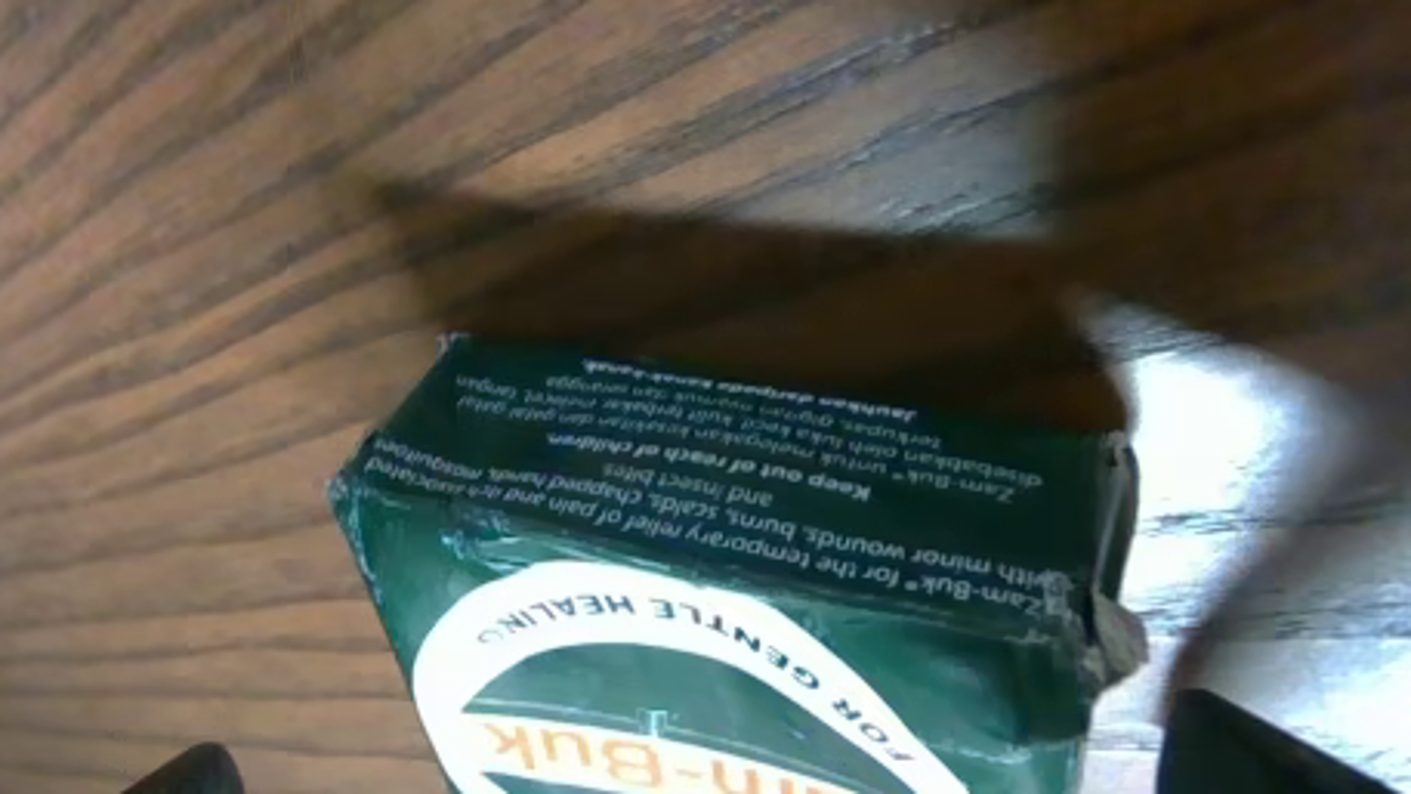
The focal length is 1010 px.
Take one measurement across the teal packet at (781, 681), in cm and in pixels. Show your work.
Actual span ~ 5.9 cm
Endpoints: (382, 620), (1084, 728)
Span in pixels = sqrt((1084 - 382)**2 + (728 - 620)**2) = 710 px
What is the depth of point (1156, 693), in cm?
9.8
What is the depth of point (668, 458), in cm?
8.3
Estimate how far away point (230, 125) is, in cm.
9.6
